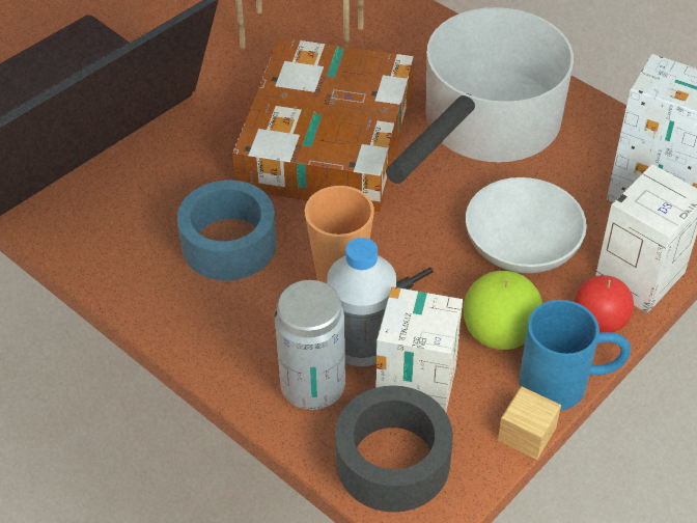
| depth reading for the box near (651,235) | 1.2 m |
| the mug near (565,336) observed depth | 1.2 m |
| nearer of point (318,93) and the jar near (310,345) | The jar near (310,345) |
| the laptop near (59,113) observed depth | 1.3 m |
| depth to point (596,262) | 1.4 m |
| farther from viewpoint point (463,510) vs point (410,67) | Point (410,67) |
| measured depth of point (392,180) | 1.3 m |
